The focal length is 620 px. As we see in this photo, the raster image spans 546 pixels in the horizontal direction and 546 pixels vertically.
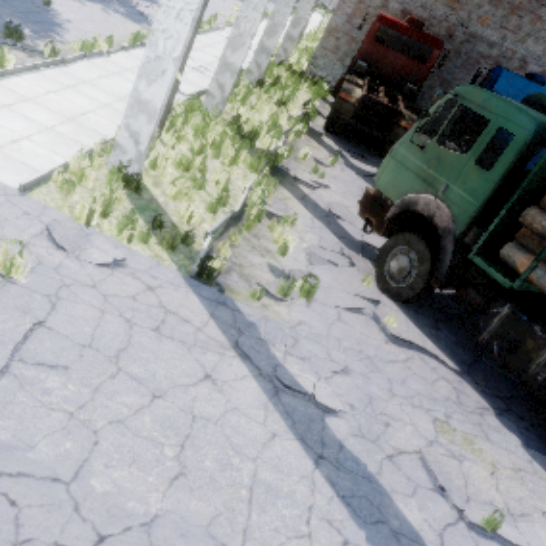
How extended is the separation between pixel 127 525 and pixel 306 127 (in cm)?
1637

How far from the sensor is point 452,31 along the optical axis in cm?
2905

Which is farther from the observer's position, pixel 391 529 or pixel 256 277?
pixel 256 277

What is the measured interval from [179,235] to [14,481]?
5.30m

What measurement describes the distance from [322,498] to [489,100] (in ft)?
23.7

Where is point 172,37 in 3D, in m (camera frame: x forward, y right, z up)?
(10.37, -1.74, 3.88)

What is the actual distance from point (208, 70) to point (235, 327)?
16133 mm

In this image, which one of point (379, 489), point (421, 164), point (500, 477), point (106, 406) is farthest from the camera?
point (421, 164)

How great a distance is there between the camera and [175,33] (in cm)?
1034

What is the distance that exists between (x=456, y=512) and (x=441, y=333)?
4.63m

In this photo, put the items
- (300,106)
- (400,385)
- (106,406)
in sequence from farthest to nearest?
1. (300,106)
2. (400,385)
3. (106,406)

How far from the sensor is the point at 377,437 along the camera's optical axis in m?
7.98

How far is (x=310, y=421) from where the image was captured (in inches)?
299

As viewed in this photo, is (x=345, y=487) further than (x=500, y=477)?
No

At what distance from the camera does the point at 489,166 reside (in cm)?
1114

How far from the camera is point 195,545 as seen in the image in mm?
5239

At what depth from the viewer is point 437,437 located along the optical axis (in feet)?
28.3

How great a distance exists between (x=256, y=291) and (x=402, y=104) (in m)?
14.7

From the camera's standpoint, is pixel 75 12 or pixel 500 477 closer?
pixel 500 477

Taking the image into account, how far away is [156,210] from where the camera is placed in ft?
35.3

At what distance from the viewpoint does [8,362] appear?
5991 millimetres

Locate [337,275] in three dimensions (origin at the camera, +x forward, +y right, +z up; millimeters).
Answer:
(11771, 1088, -92)

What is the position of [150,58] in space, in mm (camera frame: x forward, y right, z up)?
(10541, -2140, 3621)
